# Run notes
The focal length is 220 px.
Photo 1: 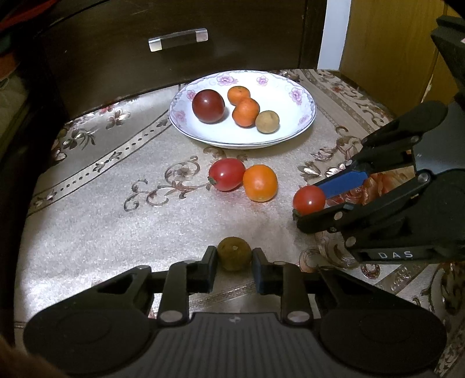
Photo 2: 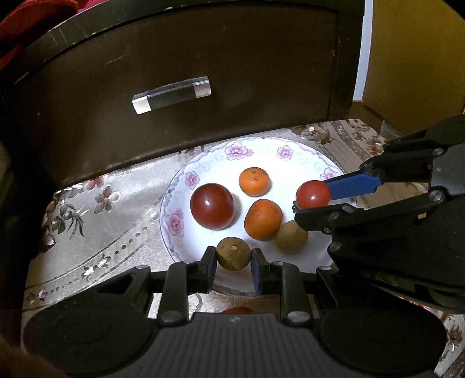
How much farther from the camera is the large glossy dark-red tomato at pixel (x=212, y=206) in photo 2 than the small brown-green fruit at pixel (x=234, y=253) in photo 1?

3.7 centimeters

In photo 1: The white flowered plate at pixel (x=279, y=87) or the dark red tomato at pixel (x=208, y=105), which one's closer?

the dark red tomato

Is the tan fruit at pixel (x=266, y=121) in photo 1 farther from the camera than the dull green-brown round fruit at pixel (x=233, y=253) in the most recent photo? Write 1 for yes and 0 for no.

1

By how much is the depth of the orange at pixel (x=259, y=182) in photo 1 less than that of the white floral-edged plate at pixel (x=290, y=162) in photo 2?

5.8 centimeters

